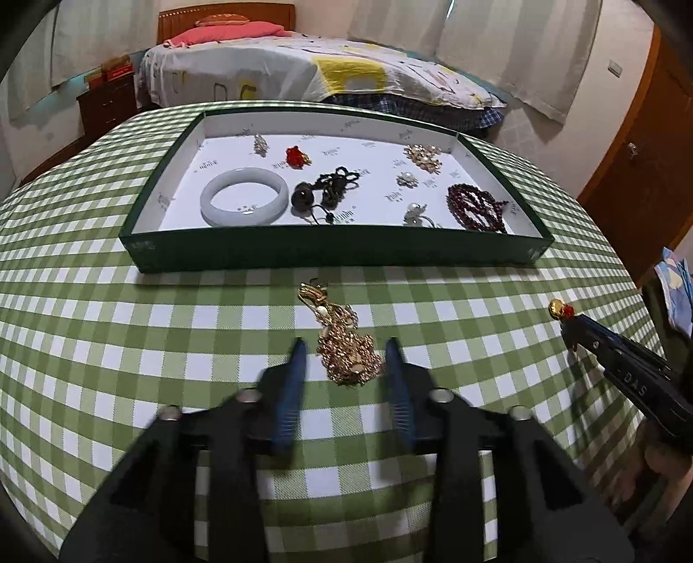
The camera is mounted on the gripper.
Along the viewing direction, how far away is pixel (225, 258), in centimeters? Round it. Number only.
14
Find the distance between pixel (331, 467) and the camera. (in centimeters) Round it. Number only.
10
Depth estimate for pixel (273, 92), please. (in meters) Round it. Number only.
0.48
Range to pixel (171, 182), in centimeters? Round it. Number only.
17
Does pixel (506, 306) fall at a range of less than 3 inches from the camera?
No
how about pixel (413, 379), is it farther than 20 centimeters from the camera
No
